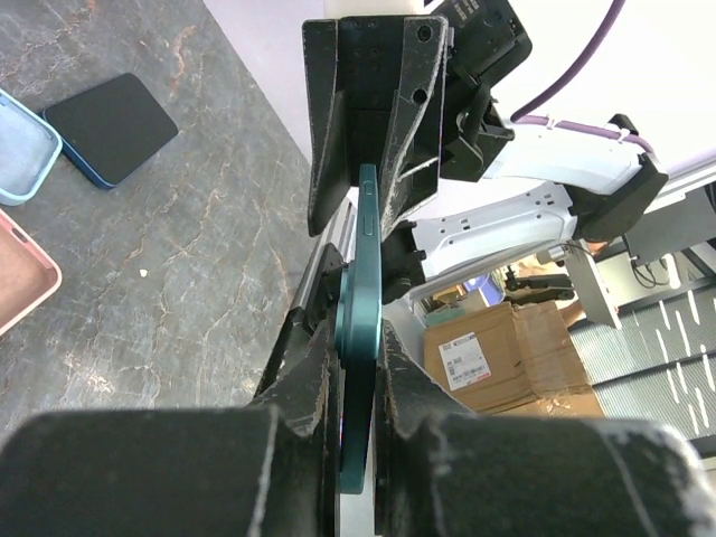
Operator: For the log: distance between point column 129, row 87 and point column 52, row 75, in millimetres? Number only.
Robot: 74
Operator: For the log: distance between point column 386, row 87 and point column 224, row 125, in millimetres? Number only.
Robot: 370
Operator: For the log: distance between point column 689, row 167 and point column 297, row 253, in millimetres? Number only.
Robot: 740
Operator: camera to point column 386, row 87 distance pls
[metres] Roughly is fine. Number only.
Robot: 0.26
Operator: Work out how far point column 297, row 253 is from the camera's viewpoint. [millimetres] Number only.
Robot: 601
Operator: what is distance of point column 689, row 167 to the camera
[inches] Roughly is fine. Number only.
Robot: 32
